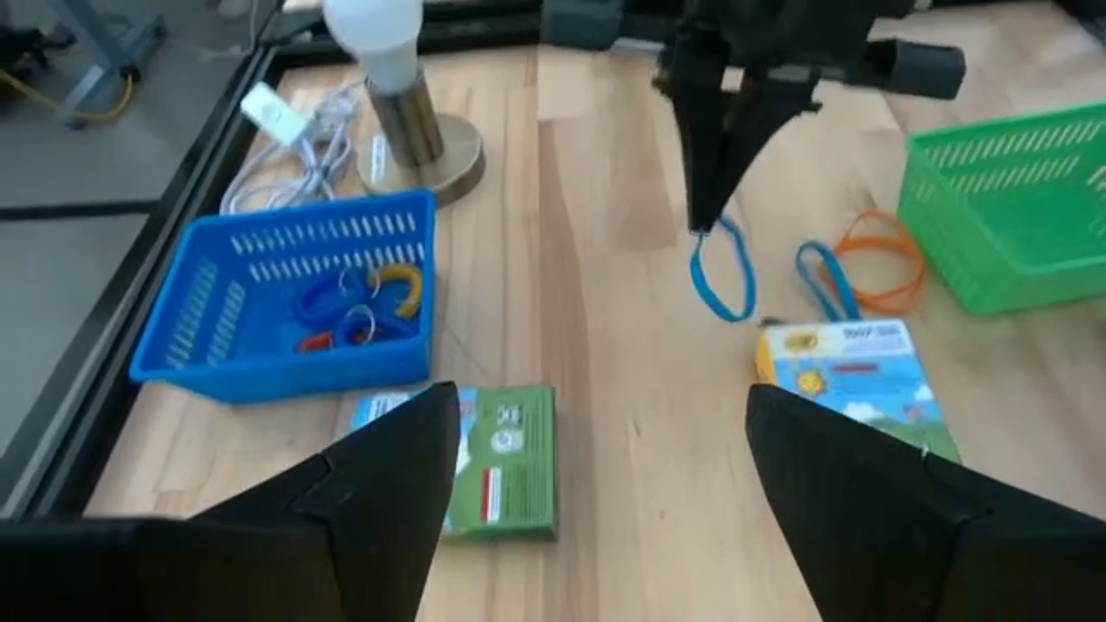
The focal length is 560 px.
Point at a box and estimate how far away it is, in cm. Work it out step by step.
Pixel: (505, 486)
Endpoints: (500, 387), (500, 536)
Span in pixels = 536 - 387 = 149 px
Physical span: about 7.2 cm
Depth = focal length * physical span / span in pixels = 560 * 7.2 / 149 = 27.1 cm
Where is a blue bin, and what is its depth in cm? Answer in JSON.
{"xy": [225, 334], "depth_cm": 34.4}
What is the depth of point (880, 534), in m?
0.070
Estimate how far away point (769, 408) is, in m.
0.097
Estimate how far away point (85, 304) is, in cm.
152.2
